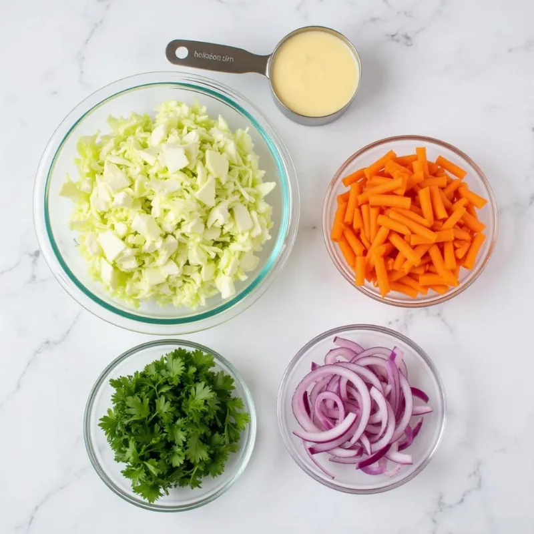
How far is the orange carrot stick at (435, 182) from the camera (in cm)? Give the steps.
Opposite edges: (419, 184), (448, 181)
Actual span ≈ 2.1 cm
Apparent span = √((448 − 419)² + (184 − 181)²) = 29 px
Focal length ≈ 790 px
Depth = focal length × actual span ÷ apparent span = 790 × 2.1 ÷ 29 = 57.2 cm
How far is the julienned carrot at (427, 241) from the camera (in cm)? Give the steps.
Opposite edges: (410, 240), (454, 235)
Actual span ≈ 3.2 cm
Apparent span = √((454 − 410)² + (240 − 235)²) = 44 px
Depth = focal length × actual span ÷ apparent span = 790 × 3.2 ÷ 44 = 57.5 cm
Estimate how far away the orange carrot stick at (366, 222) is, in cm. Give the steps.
Opposite edges: (364, 204), (366, 239)
Actual span ≈ 2.6 cm
Apparent span = √((366 − 364)² + (239 − 204)²) = 35 px
Depth = focal length × actual span ÷ apparent span = 790 × 2.6 ÷ 35 = 58.7 cm
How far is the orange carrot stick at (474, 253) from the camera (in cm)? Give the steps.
Opposite edges: (481, 232), (466, 268)
Actual span ≈ 2.9 cm
Apparent span = √((481 − 466)² + (268 − 232)²) = 39 px
Depth = focal length × actual span ÷ apparent span = 790 × 2.9 ÷ 39 = 58.7 cm
